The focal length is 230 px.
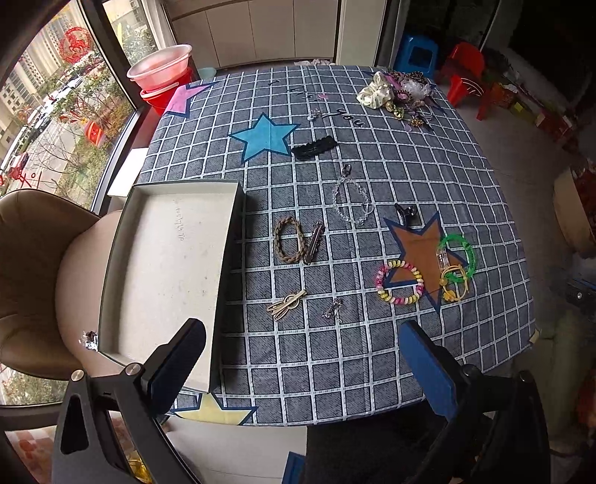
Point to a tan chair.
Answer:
[34, 279]

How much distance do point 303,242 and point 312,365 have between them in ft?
0.541

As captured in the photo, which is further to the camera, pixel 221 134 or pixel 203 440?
pixel 203 440

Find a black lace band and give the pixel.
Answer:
[313,148]

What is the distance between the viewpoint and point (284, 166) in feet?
1.176

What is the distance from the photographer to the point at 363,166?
1.175 feet

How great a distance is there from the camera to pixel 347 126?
389 millimetres

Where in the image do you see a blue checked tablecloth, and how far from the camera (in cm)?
(373,175), 35.3 cm

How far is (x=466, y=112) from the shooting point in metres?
1.214

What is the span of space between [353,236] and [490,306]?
274 millimetres

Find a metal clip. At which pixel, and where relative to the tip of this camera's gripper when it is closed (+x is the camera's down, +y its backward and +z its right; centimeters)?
[314,243], offset (-5.0, -18.0, 1.9)

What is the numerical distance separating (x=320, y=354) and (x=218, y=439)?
882 mm

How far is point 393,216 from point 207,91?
0.540 meters

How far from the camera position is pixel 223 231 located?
1.056ft

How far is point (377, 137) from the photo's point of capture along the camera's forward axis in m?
0.381

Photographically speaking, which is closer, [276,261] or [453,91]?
[276,261]

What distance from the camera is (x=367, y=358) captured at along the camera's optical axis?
0.888 feet

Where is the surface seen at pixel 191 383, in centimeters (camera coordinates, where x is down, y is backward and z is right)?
(17.4, -24.9, -14.7)

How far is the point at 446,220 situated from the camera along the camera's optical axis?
1.082 feet

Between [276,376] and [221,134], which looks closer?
[276,376]

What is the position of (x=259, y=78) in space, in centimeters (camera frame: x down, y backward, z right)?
(-44.9, -45.3, -10.6)

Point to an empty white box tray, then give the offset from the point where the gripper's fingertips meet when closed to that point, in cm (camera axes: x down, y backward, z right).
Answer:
[168, 261], offset (-2.5, -17.7, -20.0)

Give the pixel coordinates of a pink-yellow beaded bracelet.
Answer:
(400, 282)
